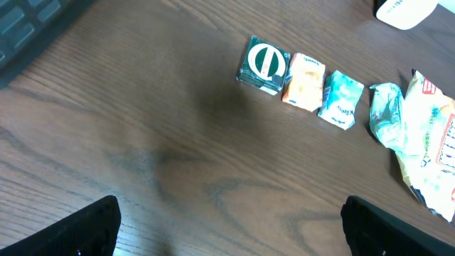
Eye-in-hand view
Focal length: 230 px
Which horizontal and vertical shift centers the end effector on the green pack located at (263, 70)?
right by 4.6 cm; up by 0.6 cm

